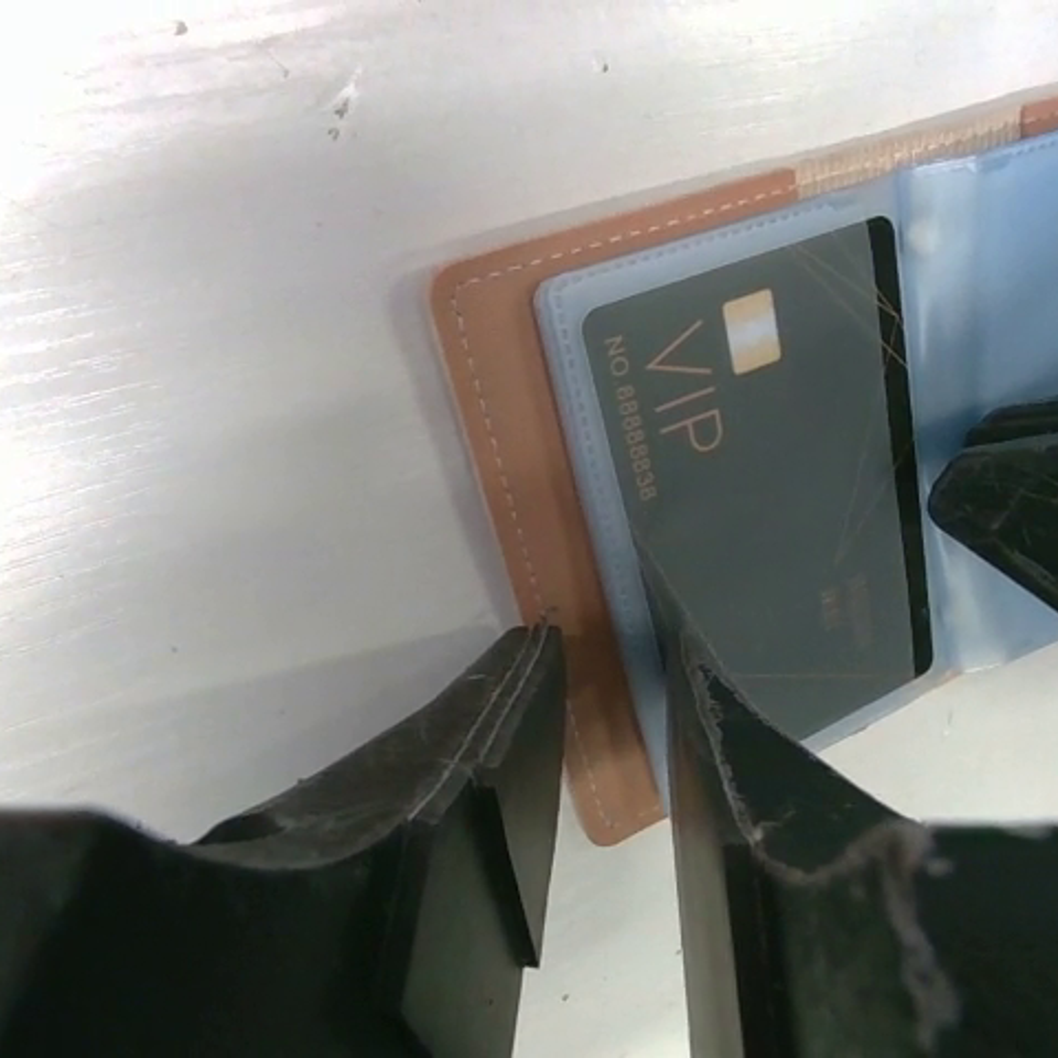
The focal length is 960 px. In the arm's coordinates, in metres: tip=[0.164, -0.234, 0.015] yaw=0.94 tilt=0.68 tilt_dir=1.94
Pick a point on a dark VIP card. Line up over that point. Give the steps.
Dark VIP card: pixel (774, 488)
Spot straight below the gripper: (601, 636)
Offset right in the picture: about 0.030 m
Offset up in the picture: about 0.022 m
Picture right, in the arm's axes = (cos(yaw), sin(yaw)) = (cos(0.94), sin(0.94)) = (0.590, 0.808)
Picture up, in the arm's axes = (-sin(yaw), cos(yaw)) = (-0.808, 0.590)
Move = offset right * picture right + offset up * picture up = 0.030 * (0.590, 0.808) + 0.022 * (-0.808, 0.590) = (0.000, 0.037) m
Goal = tip + move = (0.164, -0.234) + (0.000, 0.037) = (0.164, -0.197) m
Distance to move = sqrt(0.000^2 + 0.037^2) = 0.037 m
Lined up before the move (within 0.02 m)? 0.037 >= 0.02, so no
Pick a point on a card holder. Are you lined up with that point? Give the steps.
Card holder: pixel (486, 441)
Spot straight below the gripper: (601, 636)
Offset right in the picture: about -0.016 m
Offset up in the picture: about 0.033 m
Picture right, in the arm's axes = (cos(yaw), sin(yaw)) = (cos(0.94), sin(0.94)) = (0.590, 0.808)
Picture up, in the arm's axes = (-sin(yaw), cos(yaw)) = (-0.808, 0.590)
Move = offset right * picture right + offset up * picture up = -0.016 * (0.590, 0.808) + 0.033 * (-0.808, 0.590) = (-0.036, 0.007) m
Goal = tip + move = (0.164, -0.234) + (-0.036, 0.007) = (0.128, -0.227) m
Distance to move = sqrt((-0.036)^2 + 0.007^2) = 0.037 m
Lined up (within 0.02 m)? 0.037 >= 0.02, so no
